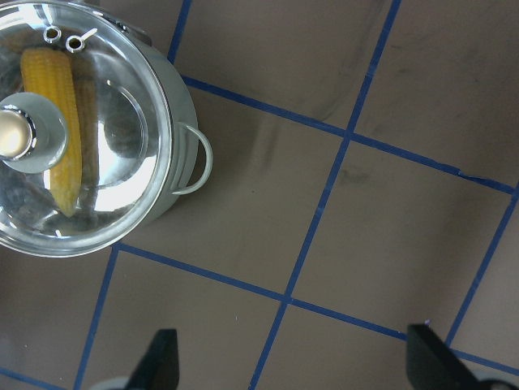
How far would the fingers have to move in a straight line to touch the pot located at (101, 136) (inches)? Format: JSON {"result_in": 13}
